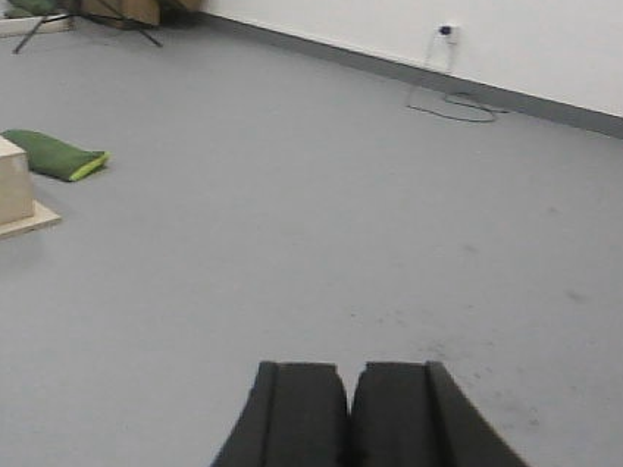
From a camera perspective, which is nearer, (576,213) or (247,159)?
(576,213)

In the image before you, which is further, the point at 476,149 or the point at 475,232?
the point at 476,149

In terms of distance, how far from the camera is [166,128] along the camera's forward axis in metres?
3.160

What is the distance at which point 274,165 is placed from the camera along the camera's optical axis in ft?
9.178

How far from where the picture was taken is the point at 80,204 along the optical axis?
2412mm

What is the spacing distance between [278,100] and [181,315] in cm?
199.1

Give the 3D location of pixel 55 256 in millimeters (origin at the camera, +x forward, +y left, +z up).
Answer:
(2088, 713, -63)

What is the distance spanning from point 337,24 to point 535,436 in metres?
3.340

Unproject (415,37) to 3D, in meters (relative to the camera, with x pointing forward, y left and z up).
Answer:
(3.937, -0.567, 1.072)

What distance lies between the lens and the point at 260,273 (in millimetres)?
2021

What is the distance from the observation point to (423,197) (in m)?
2.545

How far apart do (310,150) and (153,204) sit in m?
0.783

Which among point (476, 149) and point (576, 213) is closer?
point (576, 213)

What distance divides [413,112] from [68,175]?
65.28 inches

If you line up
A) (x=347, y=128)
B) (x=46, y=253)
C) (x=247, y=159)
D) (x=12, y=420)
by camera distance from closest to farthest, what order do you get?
1. (x=12, y=420)
2. (x=46, y=253)
3. (x=247, y=159)
4. (x=347, y=128)

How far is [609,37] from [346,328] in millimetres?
2161

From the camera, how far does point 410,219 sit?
2377 millimetres

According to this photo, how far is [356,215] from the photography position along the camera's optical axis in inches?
94.54

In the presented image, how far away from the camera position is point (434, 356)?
165.1 centimetres

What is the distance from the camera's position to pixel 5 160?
7.064ft

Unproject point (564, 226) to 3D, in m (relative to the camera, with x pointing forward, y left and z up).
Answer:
(2.361, -0.835, 0.022)

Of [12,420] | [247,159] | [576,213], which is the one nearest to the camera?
[12,420]

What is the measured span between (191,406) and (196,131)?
1816 mm
